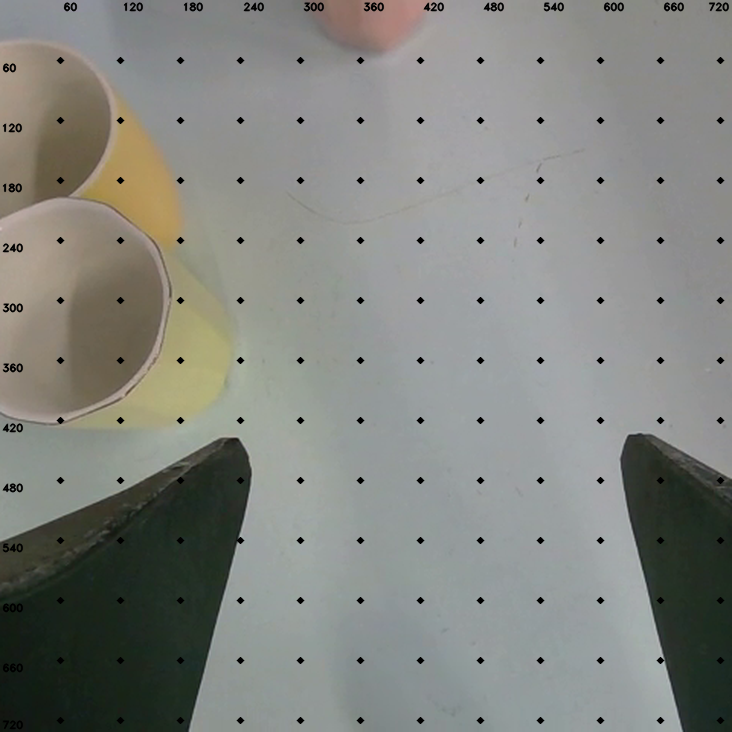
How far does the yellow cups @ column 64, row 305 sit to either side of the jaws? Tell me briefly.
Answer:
14.3 centimeters to the left, more or less.
